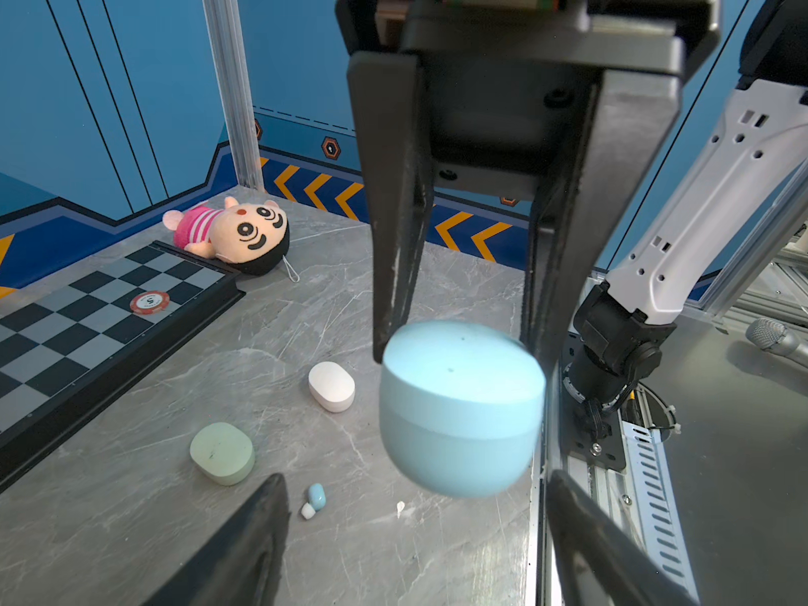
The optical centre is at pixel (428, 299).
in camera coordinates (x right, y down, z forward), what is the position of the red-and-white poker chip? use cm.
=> -33.3, 0.6, 42.2
